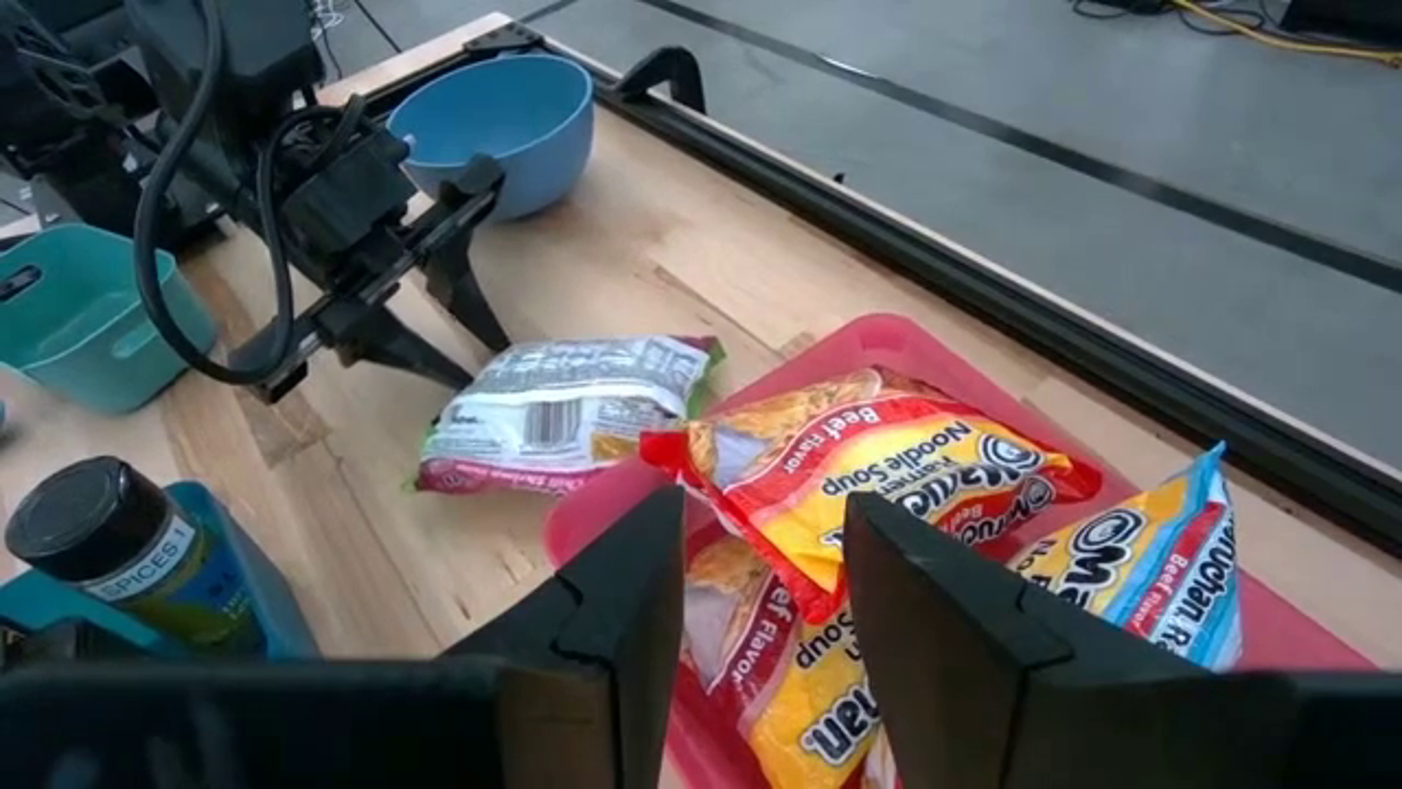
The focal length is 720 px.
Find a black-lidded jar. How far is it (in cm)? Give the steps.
Location: (104, 535)
Opposite edges: (122, 610), (176, 505)
Apparent size = √((176 - 122)² + (610 - 505)²) = 118 px
Physical size ≈ 4.5 cm
Depth = focal length · physical size / apparent size = 720 · 4.5 / 118 = 27.5 cm
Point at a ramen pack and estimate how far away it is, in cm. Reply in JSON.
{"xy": [864, 430], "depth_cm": 27.5}
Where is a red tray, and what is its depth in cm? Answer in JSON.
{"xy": [883, 340], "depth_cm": 32.3}
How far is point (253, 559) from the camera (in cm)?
31.2
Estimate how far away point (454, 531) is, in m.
0.36
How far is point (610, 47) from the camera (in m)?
2.75
